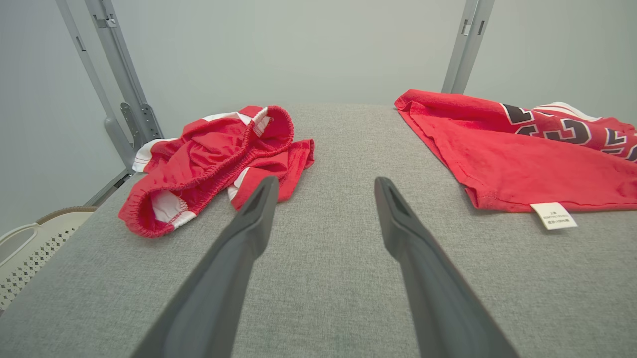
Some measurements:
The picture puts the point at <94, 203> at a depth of 26 in.
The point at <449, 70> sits 27 in from the camera.
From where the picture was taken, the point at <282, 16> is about 25 in away.
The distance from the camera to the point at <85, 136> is 25 in.
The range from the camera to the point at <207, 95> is 31 in.
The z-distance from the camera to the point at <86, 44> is 24 in.
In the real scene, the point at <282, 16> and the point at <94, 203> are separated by 29 in, point to point.
